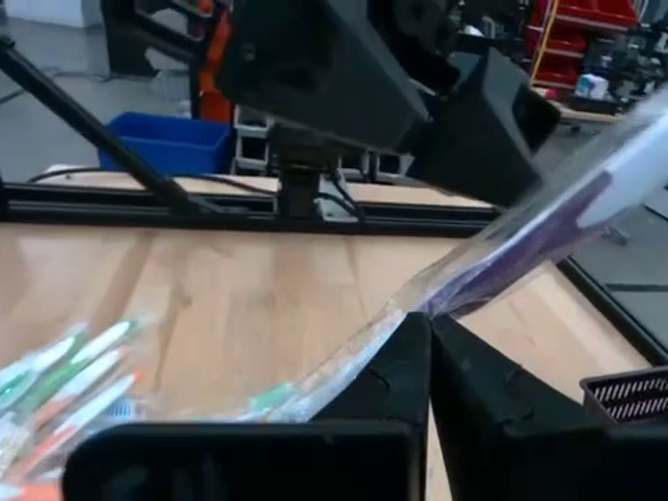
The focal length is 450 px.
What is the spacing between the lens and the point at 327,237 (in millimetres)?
620

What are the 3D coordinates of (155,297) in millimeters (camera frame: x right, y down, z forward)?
(-179, 47, 475)

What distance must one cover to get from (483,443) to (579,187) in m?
0.069

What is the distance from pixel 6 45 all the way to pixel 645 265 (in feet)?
9.612

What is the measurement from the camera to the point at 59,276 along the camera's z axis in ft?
1.607

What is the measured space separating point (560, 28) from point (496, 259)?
15.934 ft

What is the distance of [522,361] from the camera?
0.439m

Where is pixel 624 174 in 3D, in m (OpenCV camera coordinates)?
(0.068, -0.018, 0.099)

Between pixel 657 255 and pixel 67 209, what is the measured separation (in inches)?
120.54

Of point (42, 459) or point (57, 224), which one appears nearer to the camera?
point (42, 459)

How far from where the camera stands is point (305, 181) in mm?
600

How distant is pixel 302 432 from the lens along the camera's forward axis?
1.39 inches

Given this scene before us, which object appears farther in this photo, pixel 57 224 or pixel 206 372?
pixel 57 224

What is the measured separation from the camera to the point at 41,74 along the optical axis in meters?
0.498

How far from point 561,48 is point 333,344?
4650mm

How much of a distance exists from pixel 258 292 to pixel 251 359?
0.099 meters

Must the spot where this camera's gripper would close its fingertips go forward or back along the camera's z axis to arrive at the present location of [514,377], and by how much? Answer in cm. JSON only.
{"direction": "back", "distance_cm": 4.0}

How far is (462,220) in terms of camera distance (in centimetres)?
67.2

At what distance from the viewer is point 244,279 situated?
1.695ft

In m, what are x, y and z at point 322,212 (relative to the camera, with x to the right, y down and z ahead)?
(-0.015, -0.053, 0.628)

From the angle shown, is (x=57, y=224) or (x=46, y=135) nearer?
(x=57, y=224)

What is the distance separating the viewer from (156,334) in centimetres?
42.7

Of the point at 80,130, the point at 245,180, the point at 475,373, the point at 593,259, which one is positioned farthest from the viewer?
the point at 593,259

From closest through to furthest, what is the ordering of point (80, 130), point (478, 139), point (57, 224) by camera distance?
point (478, 139) → point (80, 130) → point (57, 224)

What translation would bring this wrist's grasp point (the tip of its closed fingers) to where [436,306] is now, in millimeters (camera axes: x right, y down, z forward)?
(3, -5, 1)

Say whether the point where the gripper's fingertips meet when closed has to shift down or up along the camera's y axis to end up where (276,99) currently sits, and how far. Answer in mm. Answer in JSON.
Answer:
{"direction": "up", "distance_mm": 66}

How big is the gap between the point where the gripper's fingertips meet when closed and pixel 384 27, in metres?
0.121
